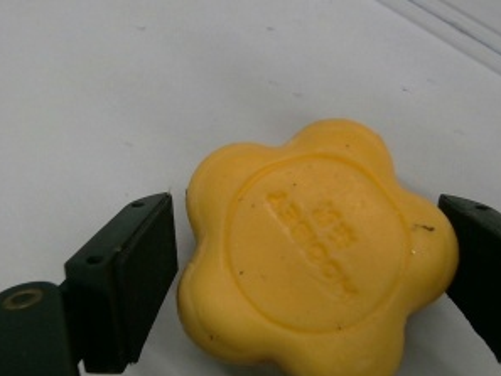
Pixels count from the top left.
Operator: How wide should I open the fingers to get around the flower-shaped yellow soap? Round it. Spell it out.
Robot: five centimetres
